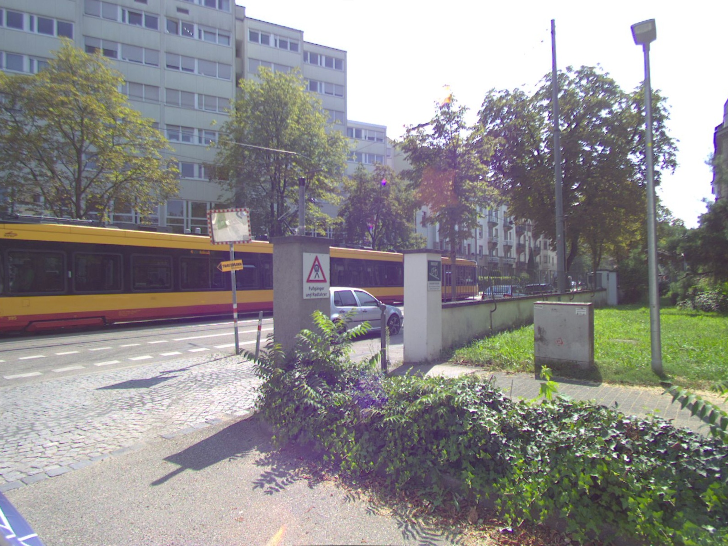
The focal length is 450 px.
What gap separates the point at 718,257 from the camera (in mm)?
16350

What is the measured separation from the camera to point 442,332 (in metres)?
7.90

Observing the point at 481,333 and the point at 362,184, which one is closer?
the point at 481,333

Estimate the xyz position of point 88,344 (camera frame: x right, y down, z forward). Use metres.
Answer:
(-7.33, 1.84, 11.89)

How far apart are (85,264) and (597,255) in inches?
1650

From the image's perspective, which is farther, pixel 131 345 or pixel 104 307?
pixel 104 307

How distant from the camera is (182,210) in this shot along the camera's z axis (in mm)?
35594

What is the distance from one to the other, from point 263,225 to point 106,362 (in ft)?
39.3

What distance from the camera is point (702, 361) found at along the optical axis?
695 cm

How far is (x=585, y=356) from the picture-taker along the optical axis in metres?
6.63

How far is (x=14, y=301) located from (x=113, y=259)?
2.94 metres

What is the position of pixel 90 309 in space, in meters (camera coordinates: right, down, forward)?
(-8.63, 1.11, 14.07)

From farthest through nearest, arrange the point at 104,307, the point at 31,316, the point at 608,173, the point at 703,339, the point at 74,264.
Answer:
the point at 608,173 > the point at 74,264 > the point at 104,307 > the point at 31,316 > the point at 703,339

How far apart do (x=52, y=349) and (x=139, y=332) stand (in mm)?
3493

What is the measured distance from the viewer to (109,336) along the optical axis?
45.0ft

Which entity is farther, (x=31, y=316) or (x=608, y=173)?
(x=608, y=173)

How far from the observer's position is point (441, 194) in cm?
1876

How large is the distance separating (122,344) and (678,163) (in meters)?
34.4

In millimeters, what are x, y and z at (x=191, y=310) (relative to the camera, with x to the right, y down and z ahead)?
(-6520, 1399, 16983)

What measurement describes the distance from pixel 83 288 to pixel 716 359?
51.9ft

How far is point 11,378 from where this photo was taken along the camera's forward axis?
781 cm

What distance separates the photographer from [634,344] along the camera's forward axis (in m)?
8.48

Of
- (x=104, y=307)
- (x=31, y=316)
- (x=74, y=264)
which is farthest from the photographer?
(x=74, y=264)
